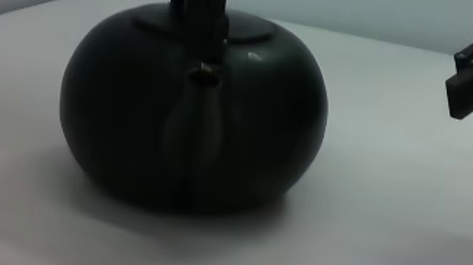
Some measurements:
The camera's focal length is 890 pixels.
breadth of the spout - 24 millimetres.
